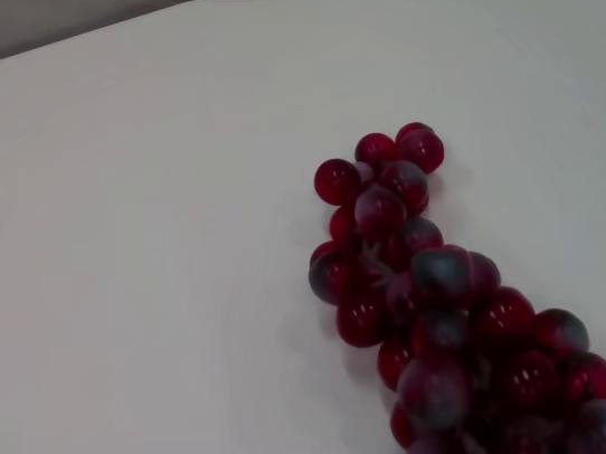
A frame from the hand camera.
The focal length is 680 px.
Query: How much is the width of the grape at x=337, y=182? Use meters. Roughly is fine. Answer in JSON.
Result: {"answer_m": 0.02}
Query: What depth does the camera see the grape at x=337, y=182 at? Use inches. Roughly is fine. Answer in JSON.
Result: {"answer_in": 10}
